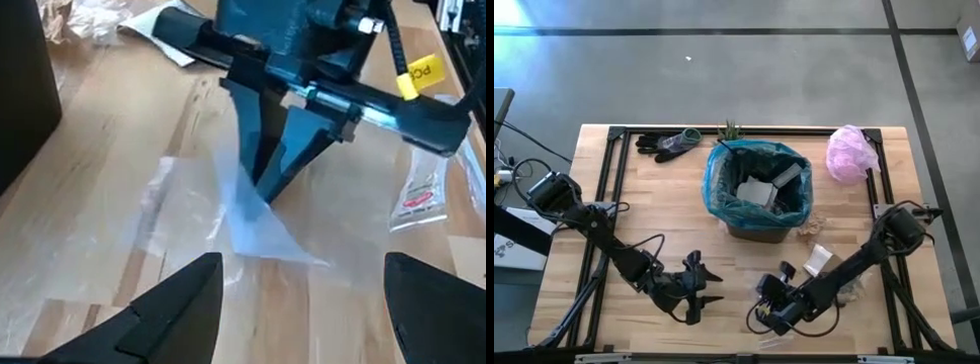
Measured along the approach axis, the fingertips are short of the wrapper at pixel (236, 227) by 5.1 inches.
The left-right offset of the wrapper at pixel (236, 227) with respect to the end effector is 1.0 inches to the left.
